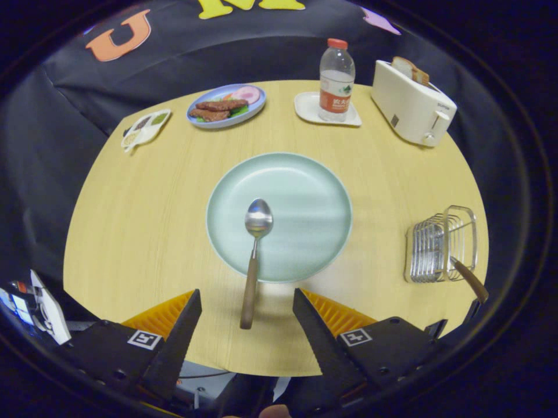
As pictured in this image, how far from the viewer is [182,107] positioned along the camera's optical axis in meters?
0.45

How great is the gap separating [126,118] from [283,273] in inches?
34.68

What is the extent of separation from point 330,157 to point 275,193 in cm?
12.7

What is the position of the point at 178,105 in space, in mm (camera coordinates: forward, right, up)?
(456, -308, 399)

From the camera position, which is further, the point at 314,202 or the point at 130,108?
the point at 130,108

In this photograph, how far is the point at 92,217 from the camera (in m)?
0.30

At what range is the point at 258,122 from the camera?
0.37 m

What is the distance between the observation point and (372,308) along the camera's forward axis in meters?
0.20

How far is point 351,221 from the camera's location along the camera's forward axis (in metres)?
0.24

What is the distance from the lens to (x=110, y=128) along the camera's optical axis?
1.834ft

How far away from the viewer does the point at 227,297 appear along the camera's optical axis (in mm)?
225

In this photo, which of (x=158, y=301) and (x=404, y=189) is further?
(x=404, y=189)

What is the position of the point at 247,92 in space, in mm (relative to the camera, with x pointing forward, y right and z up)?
(408, -69, 364)

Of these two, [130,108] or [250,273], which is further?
[130,108]

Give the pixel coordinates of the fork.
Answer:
(468, 280)

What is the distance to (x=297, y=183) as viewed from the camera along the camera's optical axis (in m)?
0.28

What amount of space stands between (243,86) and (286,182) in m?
0.39

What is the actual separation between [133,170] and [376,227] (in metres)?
0.52
